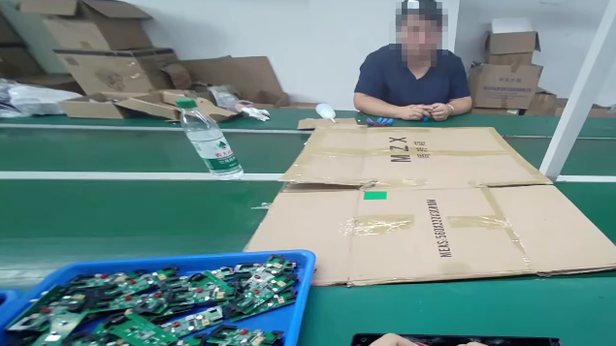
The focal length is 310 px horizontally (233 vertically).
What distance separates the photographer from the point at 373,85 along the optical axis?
4.674 feet

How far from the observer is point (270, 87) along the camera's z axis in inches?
130.96

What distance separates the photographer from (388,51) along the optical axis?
4.484ft

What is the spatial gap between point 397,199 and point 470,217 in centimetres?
17.3

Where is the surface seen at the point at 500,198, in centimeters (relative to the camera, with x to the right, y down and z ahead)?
(40.1, 6.3, 58.7)

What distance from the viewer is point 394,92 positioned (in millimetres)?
1394

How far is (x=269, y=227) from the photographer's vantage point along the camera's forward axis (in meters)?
0.627

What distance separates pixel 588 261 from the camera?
0.358 meters

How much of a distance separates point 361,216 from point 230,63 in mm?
3104

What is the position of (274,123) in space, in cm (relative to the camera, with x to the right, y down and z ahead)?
(-10.2, -23.9, 136.5)

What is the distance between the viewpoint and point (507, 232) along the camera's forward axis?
1.549 feet

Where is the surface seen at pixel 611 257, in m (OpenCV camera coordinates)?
(0.484, 0.178, 0.353)

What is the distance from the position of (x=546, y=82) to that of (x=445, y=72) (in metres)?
2.071

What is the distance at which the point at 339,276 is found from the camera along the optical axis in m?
0.464

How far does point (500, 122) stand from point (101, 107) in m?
1.617

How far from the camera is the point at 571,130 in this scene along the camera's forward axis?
1.869 ft
